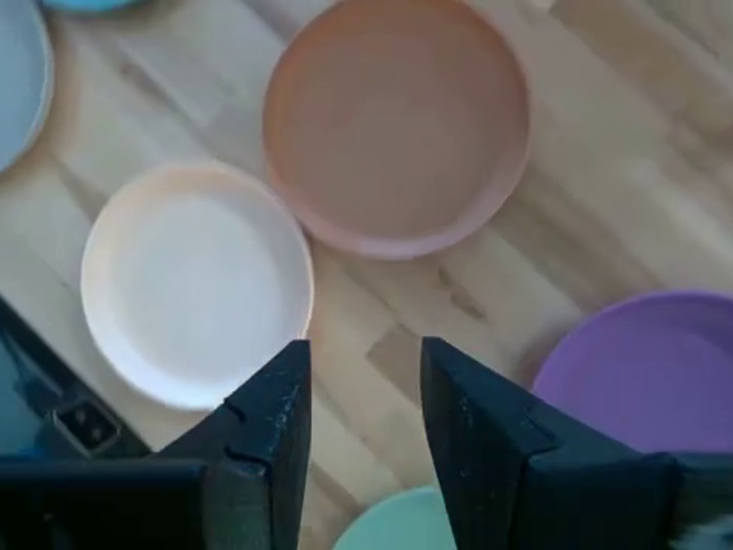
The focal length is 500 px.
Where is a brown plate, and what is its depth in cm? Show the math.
Pixel: (397, 101)
Edges: (263, 129), (529, 129)
Size in the image = 529 - 263 = 266 px
Physical size ≈ 18.7 cm
Distance from the camera = focal length · physical size / size in the image = 500 · 18.7 / 266 = 35.2 cm
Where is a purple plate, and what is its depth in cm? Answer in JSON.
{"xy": [672, 372], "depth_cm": 33.9}
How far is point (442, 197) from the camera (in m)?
0.361
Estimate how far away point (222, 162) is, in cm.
38.8
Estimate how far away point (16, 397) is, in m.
0.433
